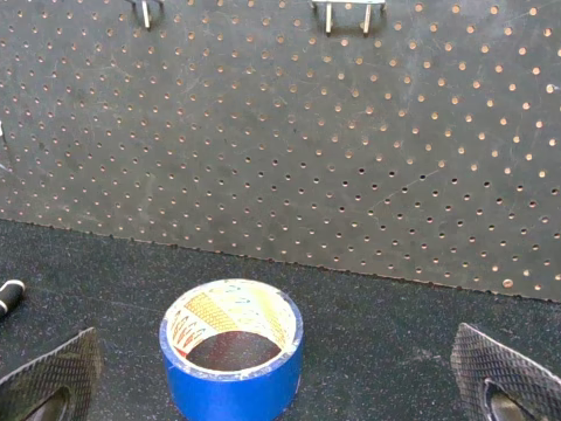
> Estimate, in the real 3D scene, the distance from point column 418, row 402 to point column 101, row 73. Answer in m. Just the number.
0.376
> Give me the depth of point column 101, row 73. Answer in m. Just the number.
0.351
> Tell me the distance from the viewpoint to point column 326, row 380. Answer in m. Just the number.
0.269
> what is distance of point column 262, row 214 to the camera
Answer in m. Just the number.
0.371
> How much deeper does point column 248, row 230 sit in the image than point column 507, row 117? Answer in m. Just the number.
0.090
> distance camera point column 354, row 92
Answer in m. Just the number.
0.309
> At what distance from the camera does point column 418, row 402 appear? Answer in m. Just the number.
0.255
